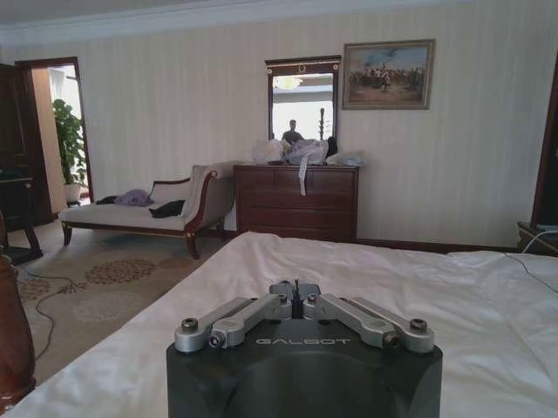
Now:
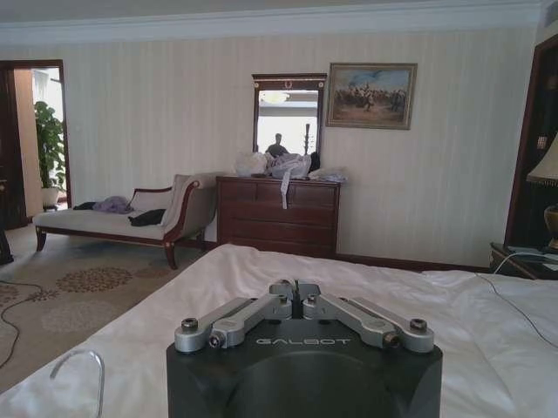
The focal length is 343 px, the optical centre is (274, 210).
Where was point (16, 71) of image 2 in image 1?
[33, 71]
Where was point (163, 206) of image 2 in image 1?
[182, 197]
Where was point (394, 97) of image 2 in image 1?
[412, 75]
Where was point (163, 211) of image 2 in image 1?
[182, 202]
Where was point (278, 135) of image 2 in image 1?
[292, 121]
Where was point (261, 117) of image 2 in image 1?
[275, 104]
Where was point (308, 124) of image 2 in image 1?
[322, 109]
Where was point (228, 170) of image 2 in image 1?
[245, 158]
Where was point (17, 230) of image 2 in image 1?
[44, 226]
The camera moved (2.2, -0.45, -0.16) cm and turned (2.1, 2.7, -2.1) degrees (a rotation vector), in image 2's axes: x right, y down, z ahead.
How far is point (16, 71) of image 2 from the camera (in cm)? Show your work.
Match in image 1: (33, 71)
Lens distortion: small
Corrected for the turn = (33, 71) rotated by (-2.1, -2.7, 2.1) degrees = (17, 72)
Parallax in x = 17 - 16 = 1 px, too small to triangulate
Estimated depth ≈ 433.7 cm
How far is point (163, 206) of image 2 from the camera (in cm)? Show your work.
Match in image 1: (182, 197)
Lens distortion: small
Corrected for the turn = (182, 197) rotated by (-2.1, -2.7, 2.1) degrees = (165, 206)
Parallax in x = 165 - 163 = 2 px, too small to triangulate
Estimated depth ≈ 380.9 cm
